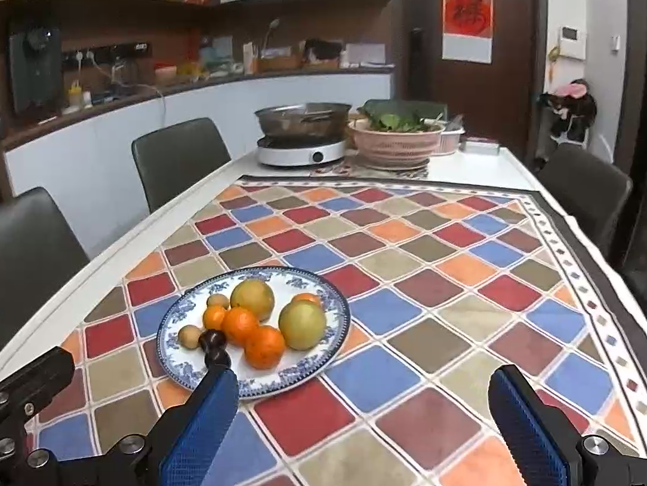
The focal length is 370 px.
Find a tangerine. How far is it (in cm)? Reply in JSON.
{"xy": [267, 344], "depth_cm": 33.0}
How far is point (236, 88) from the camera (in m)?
1.848
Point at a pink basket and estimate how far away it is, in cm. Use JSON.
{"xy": [393, 149], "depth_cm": 85.2}
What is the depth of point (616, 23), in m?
1.316
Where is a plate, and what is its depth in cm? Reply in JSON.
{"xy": [184, 365], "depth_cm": 33.0}
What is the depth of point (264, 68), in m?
1.998
